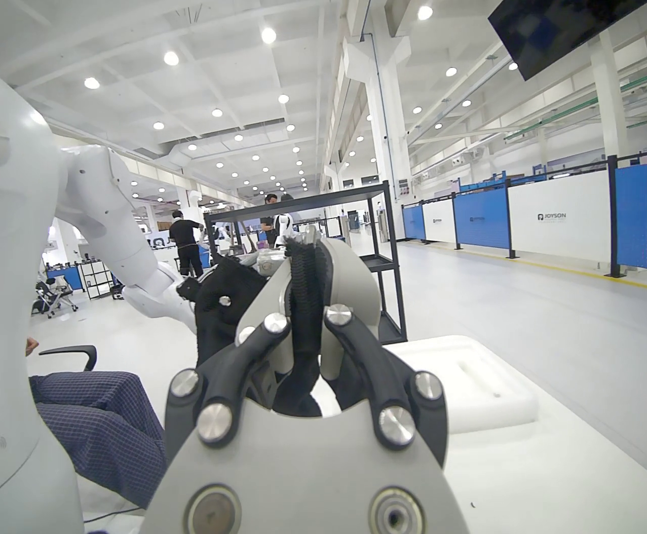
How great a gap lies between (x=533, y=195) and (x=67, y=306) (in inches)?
293.92

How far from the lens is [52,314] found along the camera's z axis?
3.745 meters

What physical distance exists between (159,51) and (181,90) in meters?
0.830

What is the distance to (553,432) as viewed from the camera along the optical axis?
0.348 metres

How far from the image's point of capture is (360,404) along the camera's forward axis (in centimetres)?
6.8

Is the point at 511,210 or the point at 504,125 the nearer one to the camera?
the point at 511,210

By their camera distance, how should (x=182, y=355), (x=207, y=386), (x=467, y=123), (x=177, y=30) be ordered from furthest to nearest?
(x=467, y=123), (x=177, y=30), (x=182, y=355), (x=207, y=386)

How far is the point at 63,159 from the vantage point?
0.305 metres

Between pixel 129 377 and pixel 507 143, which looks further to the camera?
pixel 507 143

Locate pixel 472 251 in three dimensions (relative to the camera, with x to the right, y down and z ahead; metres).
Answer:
(2.339, -0.238, 3.858)

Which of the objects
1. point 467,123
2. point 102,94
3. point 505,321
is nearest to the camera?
point 505,321

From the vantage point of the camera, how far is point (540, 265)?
2786 millimetres

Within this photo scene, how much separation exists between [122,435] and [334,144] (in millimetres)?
6363

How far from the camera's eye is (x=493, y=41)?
11.511 feet

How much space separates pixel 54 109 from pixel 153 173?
210.8 centimetres

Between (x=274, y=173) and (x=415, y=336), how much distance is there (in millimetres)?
5894

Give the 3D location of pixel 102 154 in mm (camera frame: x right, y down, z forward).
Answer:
(-350, -177, 345)

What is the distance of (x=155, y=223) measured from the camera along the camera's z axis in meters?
5.522

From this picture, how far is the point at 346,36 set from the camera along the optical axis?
3.428m

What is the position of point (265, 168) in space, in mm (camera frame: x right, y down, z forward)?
(-1625, -2644, 6406)

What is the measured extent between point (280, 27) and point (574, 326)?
4.947 metres

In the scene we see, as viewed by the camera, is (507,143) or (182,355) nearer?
(182,355)

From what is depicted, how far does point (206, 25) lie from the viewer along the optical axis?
2960 mm
